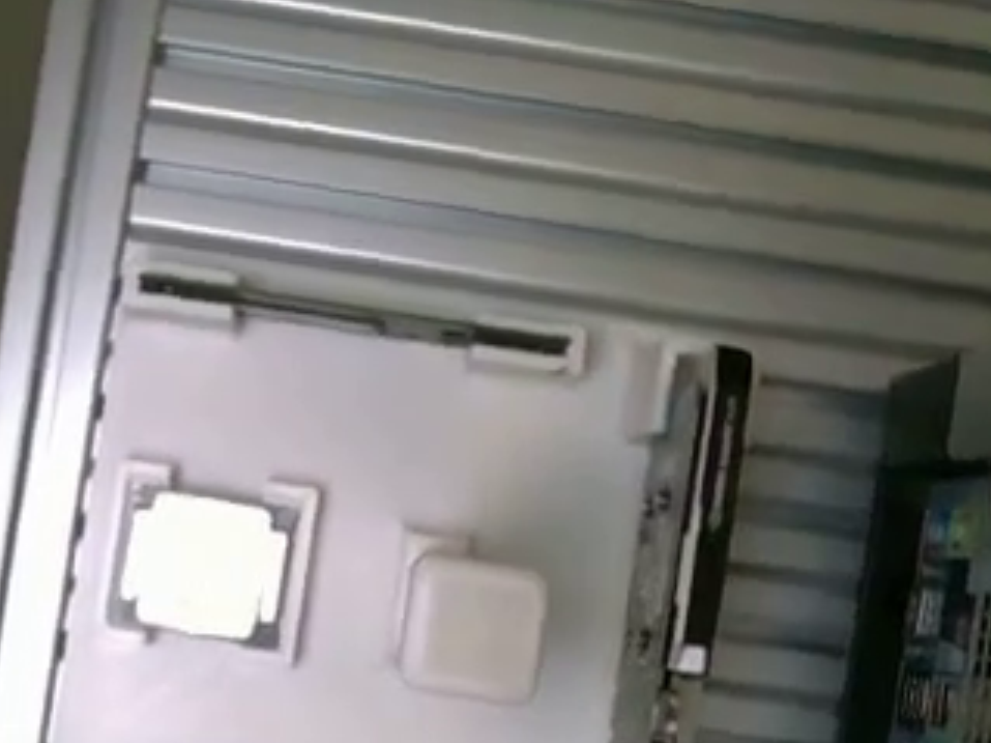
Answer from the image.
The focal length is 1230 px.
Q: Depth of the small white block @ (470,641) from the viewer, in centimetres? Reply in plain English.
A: The scene depth at the small white block @ (470,641) is 25.8 cm.
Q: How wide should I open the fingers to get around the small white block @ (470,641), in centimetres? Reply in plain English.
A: For the small white block @ (470,641), the width is 2.9 cm.
